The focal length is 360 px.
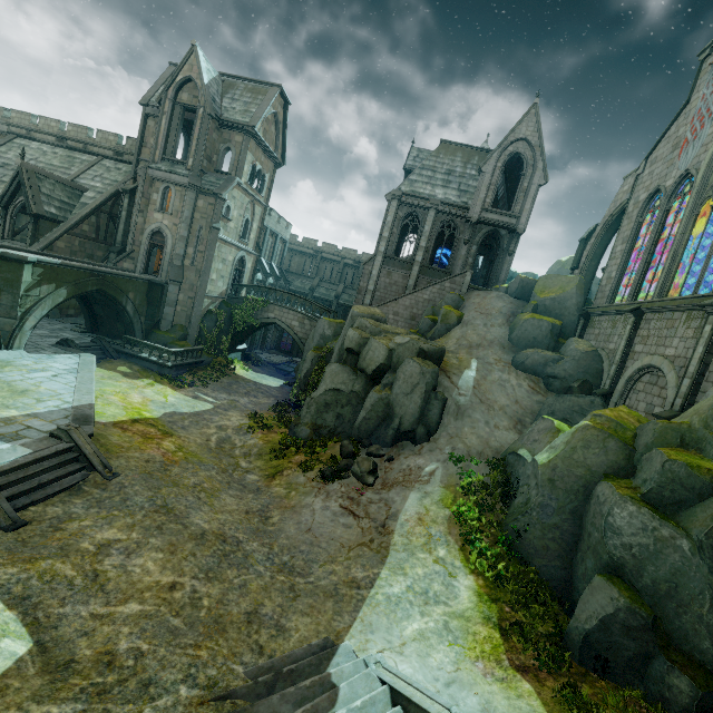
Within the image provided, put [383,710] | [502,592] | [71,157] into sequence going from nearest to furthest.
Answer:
1. [383,710]
2. [502,592]
3. [71,157]

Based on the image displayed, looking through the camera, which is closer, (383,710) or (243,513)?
(383,710)

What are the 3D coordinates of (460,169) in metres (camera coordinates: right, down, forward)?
(9.18, -16.44, 31.41)

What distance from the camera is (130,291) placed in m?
23.8

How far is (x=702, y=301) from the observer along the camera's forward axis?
1384cm

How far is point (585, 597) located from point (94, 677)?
414 inches

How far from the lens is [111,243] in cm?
3027

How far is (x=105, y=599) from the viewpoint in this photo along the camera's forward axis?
313 inches

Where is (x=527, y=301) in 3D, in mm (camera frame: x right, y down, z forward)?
(12412, -4003, 25875)

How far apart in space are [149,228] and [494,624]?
31592mm

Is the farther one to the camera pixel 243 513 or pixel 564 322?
pixel 564 322

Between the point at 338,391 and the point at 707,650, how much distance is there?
15.4 m

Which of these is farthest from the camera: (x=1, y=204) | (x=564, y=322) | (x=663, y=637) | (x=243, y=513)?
(x=1, y=204)

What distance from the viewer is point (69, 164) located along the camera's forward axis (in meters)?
30.9

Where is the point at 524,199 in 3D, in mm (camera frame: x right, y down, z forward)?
(13463, -12568, 28625)

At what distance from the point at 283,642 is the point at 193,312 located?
24187mm

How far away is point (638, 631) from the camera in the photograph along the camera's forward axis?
7.85 m

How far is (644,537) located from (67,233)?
1422 inches

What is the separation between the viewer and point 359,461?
15.0 meters

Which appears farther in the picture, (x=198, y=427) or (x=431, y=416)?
(x=198, y=427)

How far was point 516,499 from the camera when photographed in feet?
43.2

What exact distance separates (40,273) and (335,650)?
2124 cm

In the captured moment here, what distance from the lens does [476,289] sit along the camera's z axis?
28.0 m
